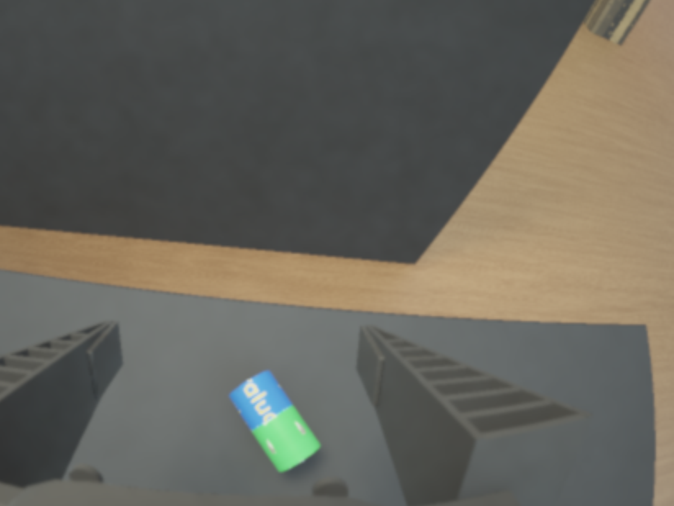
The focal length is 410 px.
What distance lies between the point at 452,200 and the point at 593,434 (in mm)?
551

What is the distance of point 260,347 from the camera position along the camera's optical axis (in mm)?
235

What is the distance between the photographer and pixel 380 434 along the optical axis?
224 millimetres

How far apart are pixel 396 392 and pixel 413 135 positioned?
53.9 centimetres

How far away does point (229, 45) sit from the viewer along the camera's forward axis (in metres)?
0.439

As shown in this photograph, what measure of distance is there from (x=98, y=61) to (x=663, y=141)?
2.130 meters

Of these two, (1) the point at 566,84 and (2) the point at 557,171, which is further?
(1) the point at 566,84

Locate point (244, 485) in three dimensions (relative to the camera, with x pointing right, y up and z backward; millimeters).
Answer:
(-47, -129, -201)

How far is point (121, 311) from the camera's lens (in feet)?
0.751

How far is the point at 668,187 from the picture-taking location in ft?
4.420

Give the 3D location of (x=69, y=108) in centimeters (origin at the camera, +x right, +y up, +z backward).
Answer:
(-40.2, 22.5, -51.3)

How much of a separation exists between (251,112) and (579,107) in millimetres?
1470

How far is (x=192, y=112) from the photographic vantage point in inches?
21.41

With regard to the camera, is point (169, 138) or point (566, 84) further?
point (566, 84)

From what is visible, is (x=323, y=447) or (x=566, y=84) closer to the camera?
(x=323, y=447)

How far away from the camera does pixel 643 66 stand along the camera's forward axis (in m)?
1.759

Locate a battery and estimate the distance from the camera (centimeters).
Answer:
(274,421), 19.5 centimeters

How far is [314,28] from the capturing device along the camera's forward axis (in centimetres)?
42.2
